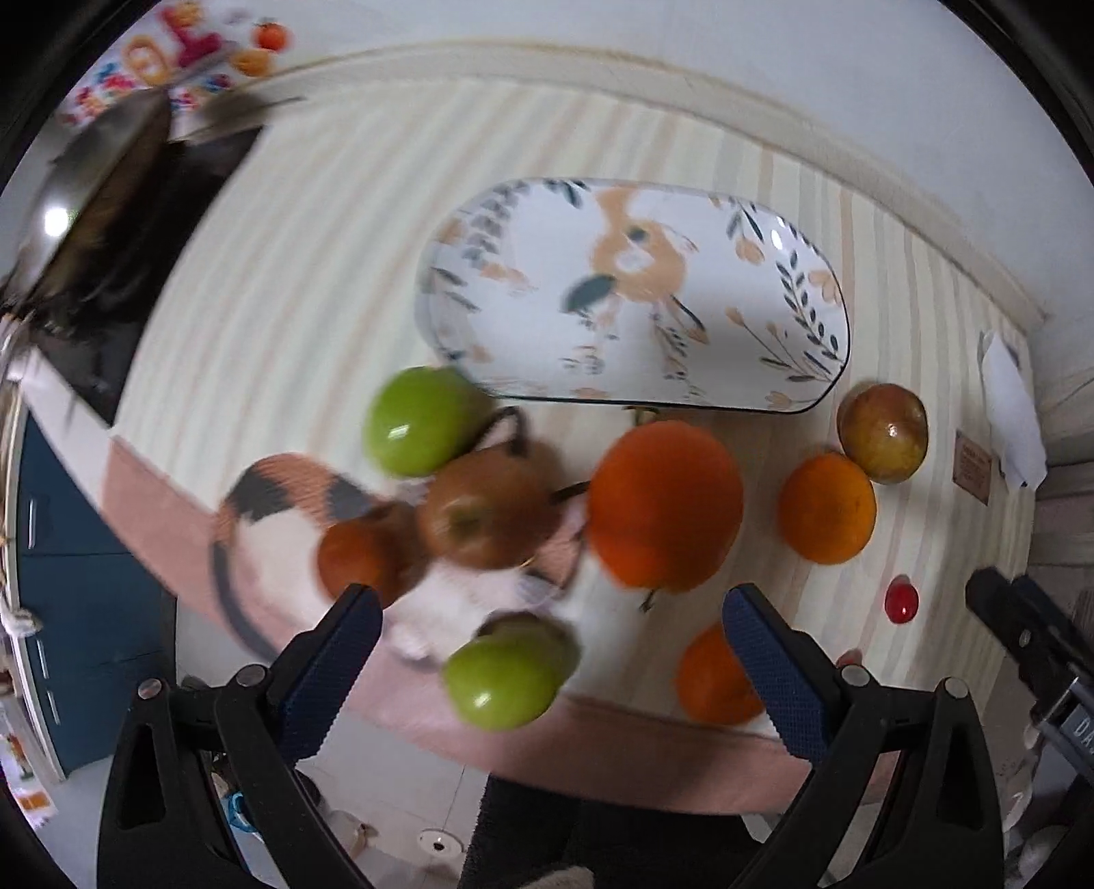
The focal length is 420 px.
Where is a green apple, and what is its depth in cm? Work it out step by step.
Pixel: (427, 415)
Edge pixels: (384, 470), (459, 373)
Span in pixels = √((459 - 384)² + (470 - 373)²) = 123 px
True span ≈ 6.4 cm
Depth = focal length × true span / span in pixels = 420 × 6.4 / 123 = 21.9 cm
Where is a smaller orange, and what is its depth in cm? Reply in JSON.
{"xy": [826, 501], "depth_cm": 18.9}
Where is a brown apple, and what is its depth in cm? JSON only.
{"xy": [879, 421], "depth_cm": 19.1}
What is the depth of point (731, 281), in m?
0.24
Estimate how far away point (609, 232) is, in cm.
24.7
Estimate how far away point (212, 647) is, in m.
0.96
